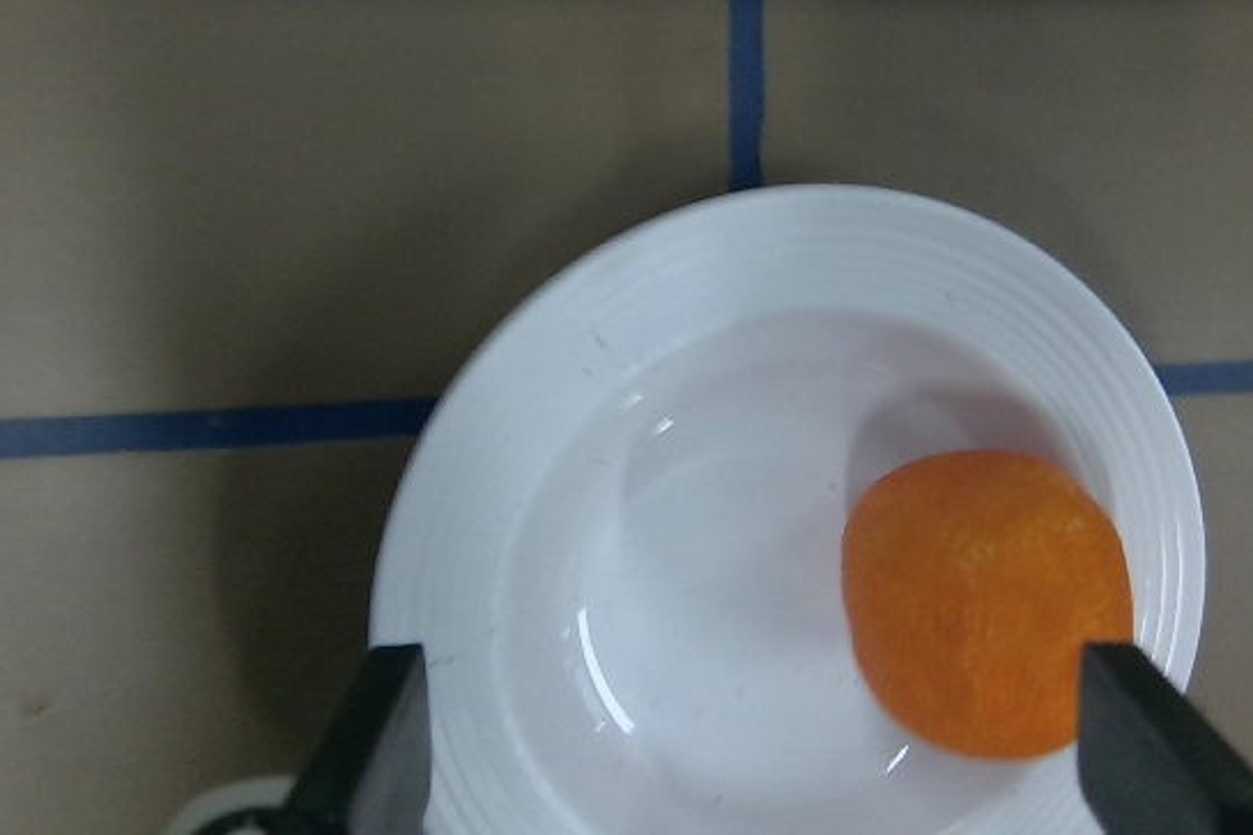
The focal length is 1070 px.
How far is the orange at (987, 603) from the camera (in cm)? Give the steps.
True size ≈ 7.3 cm
Edge pixels: (987, 452), (987, 757)
Apparent size = 757 - 452 = 305 px
Depth = focal length × true size / apparent size = 1070 × 7.3 / 305 = 25.6 cm
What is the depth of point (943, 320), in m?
0.279
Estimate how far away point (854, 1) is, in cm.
28.7
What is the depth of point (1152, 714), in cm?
12.4
